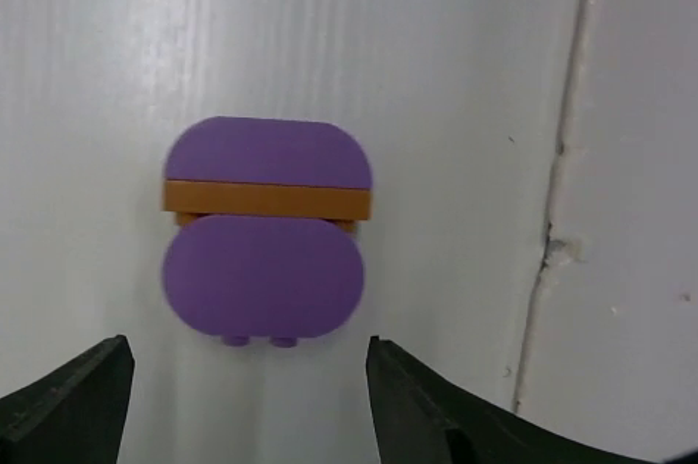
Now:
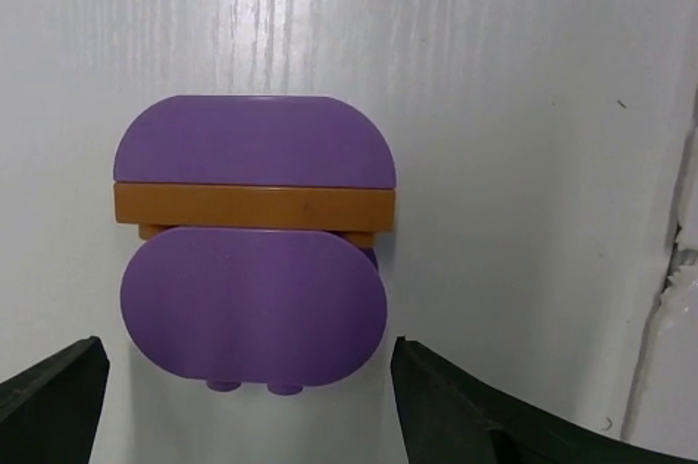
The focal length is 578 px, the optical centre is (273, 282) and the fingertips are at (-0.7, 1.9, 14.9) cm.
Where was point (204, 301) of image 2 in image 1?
[230, 273]
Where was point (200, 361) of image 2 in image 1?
[222, 321]
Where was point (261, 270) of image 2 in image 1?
[274, 248]
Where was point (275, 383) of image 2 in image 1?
[275, 337]
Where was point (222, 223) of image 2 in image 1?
[247, 213]
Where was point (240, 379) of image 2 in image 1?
[249, 334]
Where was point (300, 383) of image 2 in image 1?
[295, 336]
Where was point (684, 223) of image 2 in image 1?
[553, 222]
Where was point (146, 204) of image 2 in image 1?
[190, 197]
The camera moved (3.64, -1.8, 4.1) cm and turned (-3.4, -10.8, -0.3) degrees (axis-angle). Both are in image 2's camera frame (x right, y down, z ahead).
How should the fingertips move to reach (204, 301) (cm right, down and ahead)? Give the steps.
In image 1: (230, 273)
Lens distortion: small
Corrected for the turn = (230, 273) rotated by (3.4, 10.8, 0.3) degrees = (340, 238)
Shift in x = 340 − 204 = 136 px
Pixels from centre = 340 − 273 = 67 px
Depth = (focal length × move right − pixels from centre × move ahead) / shift = (578 × 3.64 − 67 × 4.1) / 136 = (2103.92 − 274.7) / 136 = 1829.22 / 136 = 13.5 cm
Right of the camera = (x − centre x) × depth / focal length = (204 − 273) × 13.5 / 578 = -1.6 cm
Down from the camera = (y − centre y) × depth / focal length = (301 − 282) × 13.5 / 578 = 0.4 cm
From the fingertips = (right, down, depth) − fingertips = (-1.6, 0.4, 13.5) − (-0.7, 1.9, 14.9) = (-0.9, -1.5, -1.4) cm
Is that point where the fingertips would close? no
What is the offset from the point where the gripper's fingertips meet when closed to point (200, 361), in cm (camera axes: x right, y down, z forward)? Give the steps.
In image 1: (222, 321)
Lens distortion: small
Corrected for the turn = (222, 321) rotated by (3.4, 10.8, 0.3) degrees = (331, 287)
Shift in x = 331 − 200 = 131 px
Pixels from centre = 331 − 273 = 58 px
Depth = (focal length × move right − pixels from centre × move ahead) / shift = (578 × 3.64 − 58 × 4.1) / 131 = (2103.92 − 237.8) / 131 = 1866.12 / 131 = 14.2 cm
Right of the camera = (x − centre x) × depth / focal length = (200 − 273) × 14.2 / 578 = -1.8 cm
Down from the camera = (y − centre y) × depth / focal length = (361 − 282) × 14.2 / 578 = 1.9 cm
From the fingertips = (right, down, depth) − fingertips = (-1.8, 1.9, 14.2) − (-0.7, 1.9, 14.9) = (-1.1, 0.0, -0.7) cm
Is that point where the fingertips would close? yes
